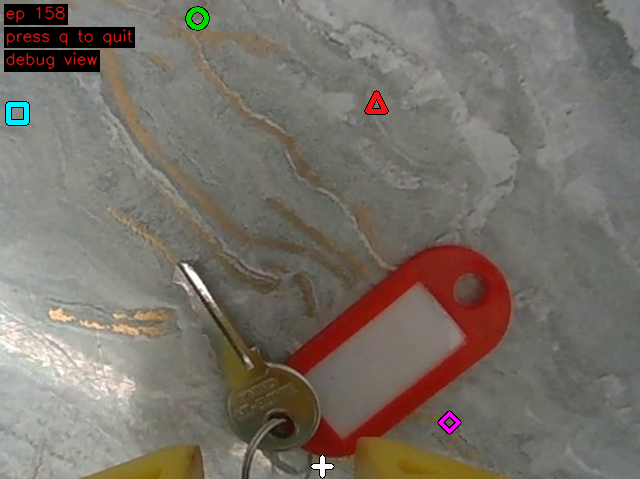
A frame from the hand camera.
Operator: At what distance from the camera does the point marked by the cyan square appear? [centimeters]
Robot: 9.8
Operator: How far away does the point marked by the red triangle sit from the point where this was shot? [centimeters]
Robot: 10.3
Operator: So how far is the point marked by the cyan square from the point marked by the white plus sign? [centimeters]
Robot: 8.6
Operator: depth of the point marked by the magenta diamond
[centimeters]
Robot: 11.3
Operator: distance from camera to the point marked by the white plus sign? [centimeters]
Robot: 11.3
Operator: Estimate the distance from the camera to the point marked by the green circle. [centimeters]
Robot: 9.8
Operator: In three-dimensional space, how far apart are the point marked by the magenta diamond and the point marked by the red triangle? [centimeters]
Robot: 6.1
